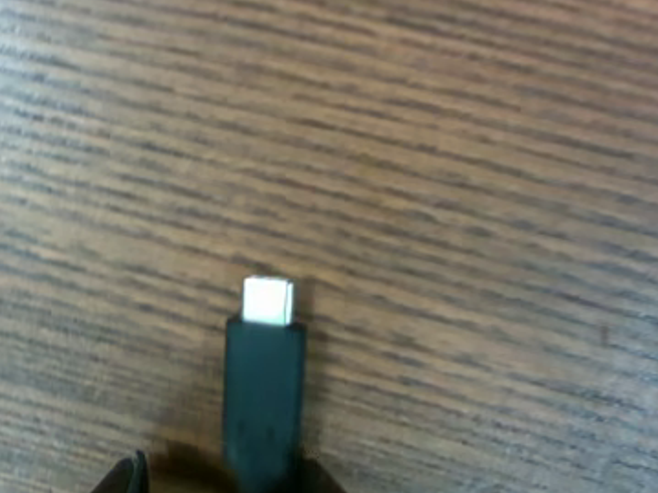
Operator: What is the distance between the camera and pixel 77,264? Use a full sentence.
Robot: From the viewpoint of this photo, pixel 77,264 is 91 millimeters away.
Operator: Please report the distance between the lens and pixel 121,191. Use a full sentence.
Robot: The range from the camera to pixel 121,191 is 90 millimeters.
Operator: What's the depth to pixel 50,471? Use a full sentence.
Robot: The z-distance from the camera to pixel 50,471 is 94 millimeters.
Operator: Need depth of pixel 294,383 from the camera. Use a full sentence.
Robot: Pixel 294,383 appears at a camera distance of 92 millimeters.
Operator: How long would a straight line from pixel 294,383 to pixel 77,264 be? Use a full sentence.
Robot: Taking depth into account, pixel 294,383 and pixel 77,264 are 39 millimeters apart.
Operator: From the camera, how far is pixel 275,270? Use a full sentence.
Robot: Pixel 275,270 lies at roughly 94 millimeters from the camera.
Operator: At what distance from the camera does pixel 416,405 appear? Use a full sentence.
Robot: Pixel 416,405 has a depth from the camera of 98 millimeters.
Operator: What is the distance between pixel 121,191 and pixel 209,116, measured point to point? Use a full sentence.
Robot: Pixel 121,191 and pixel 209,116 sit about 18 millimeters from each other.
